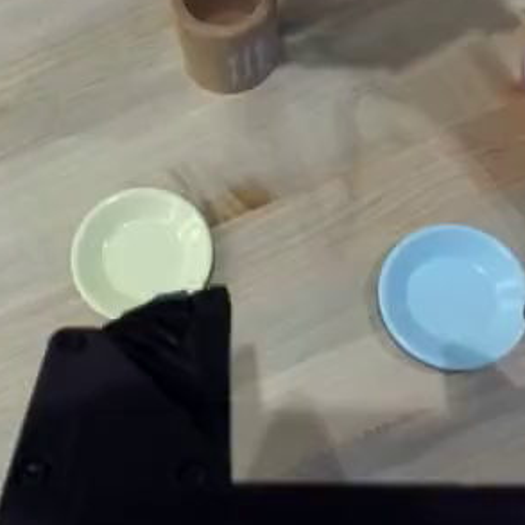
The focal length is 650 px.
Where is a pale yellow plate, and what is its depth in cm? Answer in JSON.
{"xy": [140, 246], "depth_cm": 37.2}
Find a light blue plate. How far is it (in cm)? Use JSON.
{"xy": [450, 280], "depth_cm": 35.4}
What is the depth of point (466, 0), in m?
0.407
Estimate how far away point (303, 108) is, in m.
0.394
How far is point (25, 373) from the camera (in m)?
0.360
